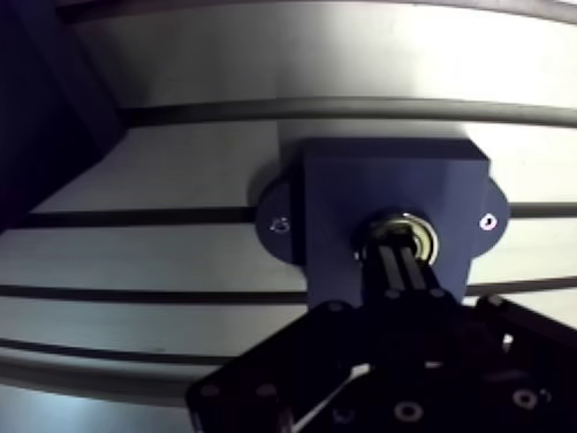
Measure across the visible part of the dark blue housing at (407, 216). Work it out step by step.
Physical size ~ 11.8 cm
Endpoints: (256, 226), (509, 210)
Size in pixels = sqrt((509 - 256)**2 + (226 - 210)**2) = 254 px
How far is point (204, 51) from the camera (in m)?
0.165
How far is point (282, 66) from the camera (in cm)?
17.0
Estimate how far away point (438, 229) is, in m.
0.181
